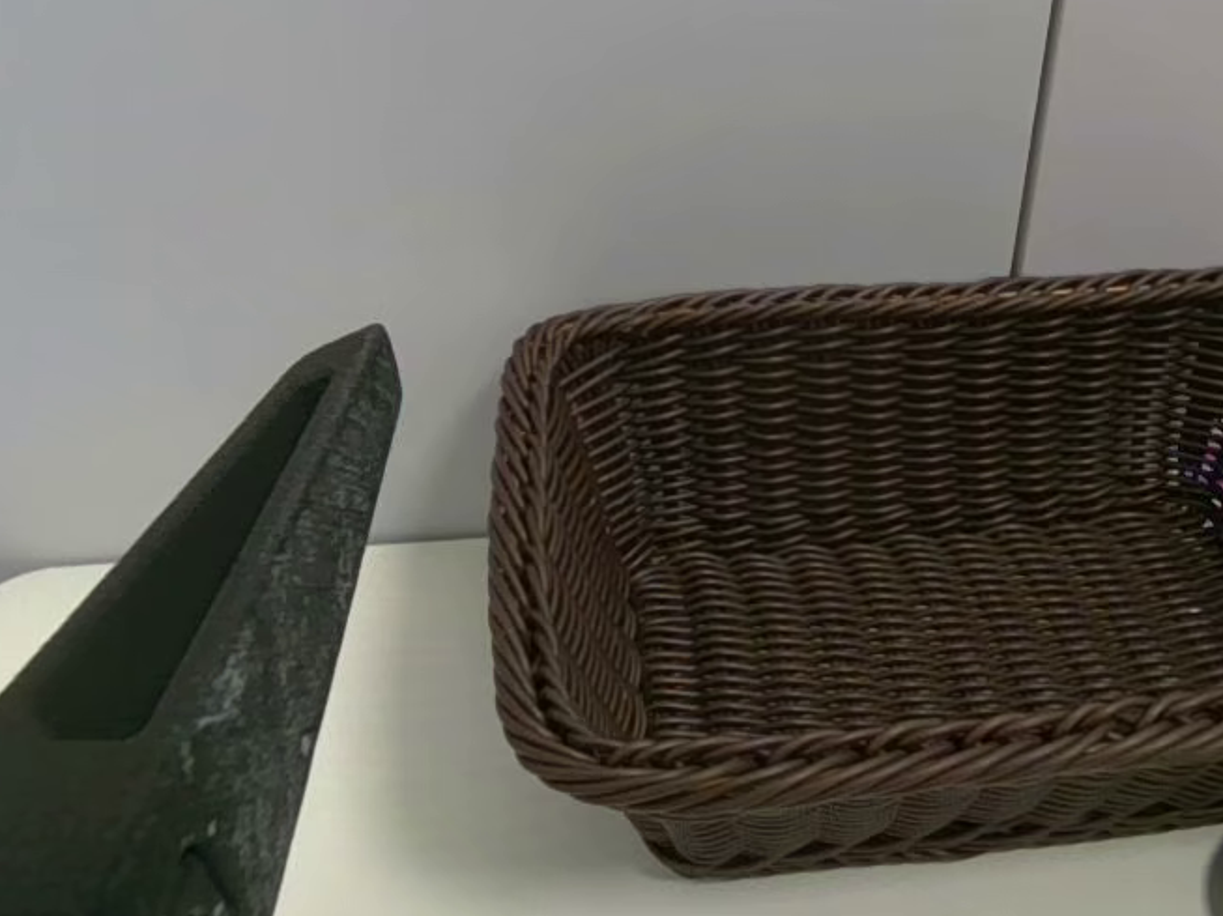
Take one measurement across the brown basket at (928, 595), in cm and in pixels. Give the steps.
Real size ~ 18.8 cm
Edge pixels: (925, 287), (971, 853)
Size in the image = sqrt((971 - 925)**2 + (853 - 287)**2) = 568 px
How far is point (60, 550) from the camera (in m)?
0.48
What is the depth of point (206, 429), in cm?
45.2
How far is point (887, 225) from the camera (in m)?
0.43
